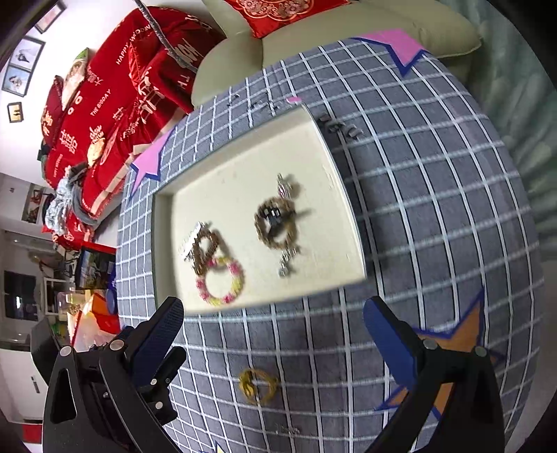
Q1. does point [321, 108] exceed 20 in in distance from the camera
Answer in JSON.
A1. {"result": false}

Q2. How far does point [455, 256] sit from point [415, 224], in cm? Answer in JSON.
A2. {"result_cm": 5.6}

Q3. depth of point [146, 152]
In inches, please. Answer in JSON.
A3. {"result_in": 18.2}

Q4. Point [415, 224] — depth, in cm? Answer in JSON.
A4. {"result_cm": 17.7}

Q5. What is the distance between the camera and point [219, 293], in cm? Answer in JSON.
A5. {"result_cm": 26.4}

